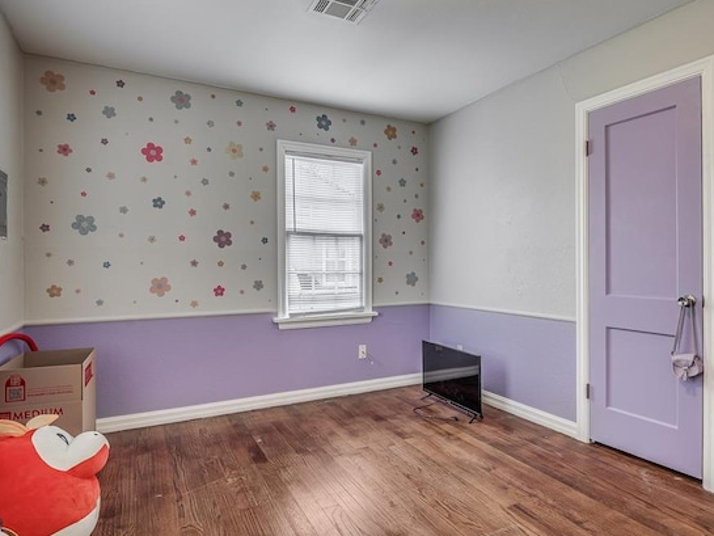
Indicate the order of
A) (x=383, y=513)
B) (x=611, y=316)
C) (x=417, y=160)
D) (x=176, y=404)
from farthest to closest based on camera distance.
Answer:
(x=417, y=160) → (x=176, y=404) → (x=611, y=316) → (x=383, y=513)

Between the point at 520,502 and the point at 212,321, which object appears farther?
the point at 212,321

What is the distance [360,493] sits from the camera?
2346 mm

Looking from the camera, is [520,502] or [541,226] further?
[541,226]

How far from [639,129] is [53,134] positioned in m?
3.75

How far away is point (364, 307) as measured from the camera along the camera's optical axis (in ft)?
13.6

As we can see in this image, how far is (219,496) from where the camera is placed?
7.73ft

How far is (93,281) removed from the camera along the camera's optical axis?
3201 mm

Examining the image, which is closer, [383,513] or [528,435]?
[383,513]

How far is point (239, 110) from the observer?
3602 millimetres

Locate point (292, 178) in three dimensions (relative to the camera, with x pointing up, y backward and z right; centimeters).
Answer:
(76, -383, -54)

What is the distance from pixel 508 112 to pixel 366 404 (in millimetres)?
2630

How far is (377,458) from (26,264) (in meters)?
2.60

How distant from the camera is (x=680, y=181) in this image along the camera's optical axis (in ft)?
7.72

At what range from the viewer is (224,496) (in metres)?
2.35

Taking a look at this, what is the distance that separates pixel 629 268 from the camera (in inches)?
103

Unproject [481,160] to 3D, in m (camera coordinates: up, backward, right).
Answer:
(0.91, -3.74, 1.06)

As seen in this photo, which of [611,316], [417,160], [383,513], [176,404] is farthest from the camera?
[417,160]

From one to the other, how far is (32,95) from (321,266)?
236 cm

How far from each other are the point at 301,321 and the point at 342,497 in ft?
5.64

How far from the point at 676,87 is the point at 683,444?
193 cm

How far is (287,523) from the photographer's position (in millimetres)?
2095

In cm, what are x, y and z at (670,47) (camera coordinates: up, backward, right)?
(121, -238, 173)
